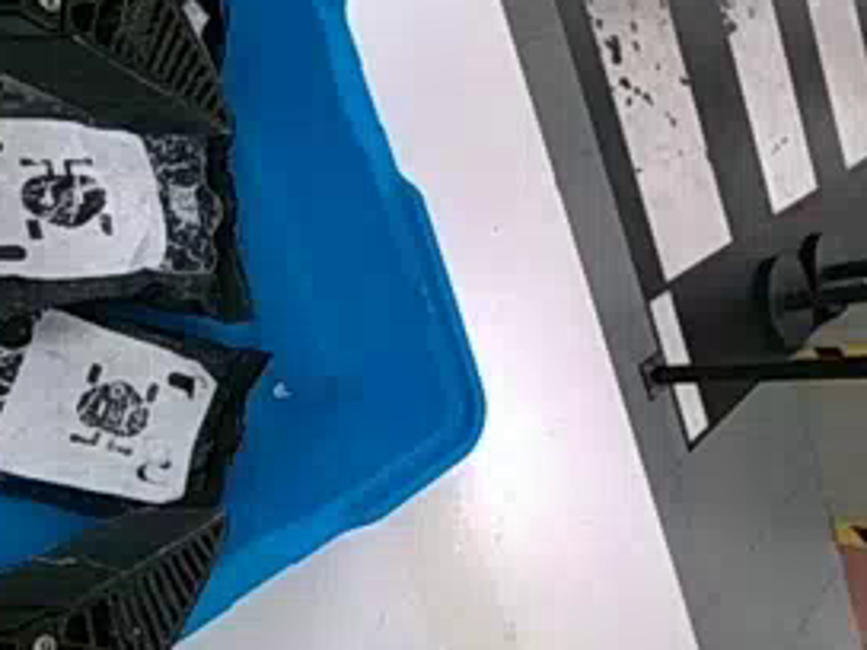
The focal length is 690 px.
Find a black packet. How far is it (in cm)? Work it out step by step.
Position in the image: (109, 403)
Edges: (59, 506), (92, 317)
Apparent size = sqrt((92 - 59)**2 + (506 - 317)**2) = 192 px
Physical size ~ 6.7 cm
Distance from the camera = focal length * physical size / apparent size = 690 * 6.7 / 192 = 24.1 cm
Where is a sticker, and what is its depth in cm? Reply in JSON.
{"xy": [49, 180], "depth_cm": 23.0}
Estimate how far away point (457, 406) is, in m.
0.31
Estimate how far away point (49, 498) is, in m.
0.24
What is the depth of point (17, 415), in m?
0.22
